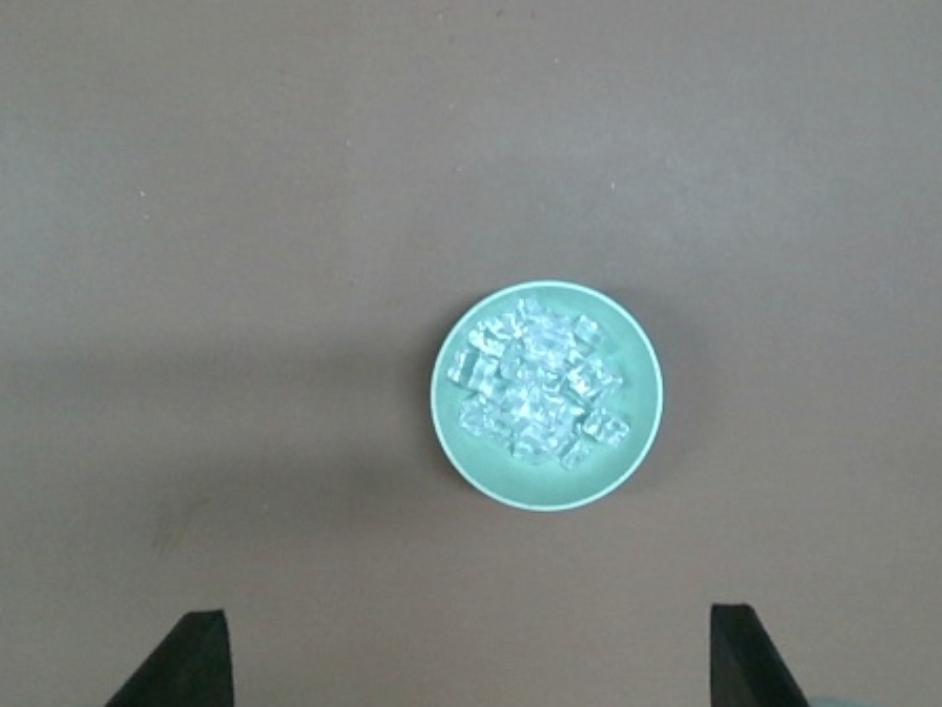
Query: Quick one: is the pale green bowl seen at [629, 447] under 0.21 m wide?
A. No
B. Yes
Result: B
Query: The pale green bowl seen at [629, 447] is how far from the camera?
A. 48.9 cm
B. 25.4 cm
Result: A
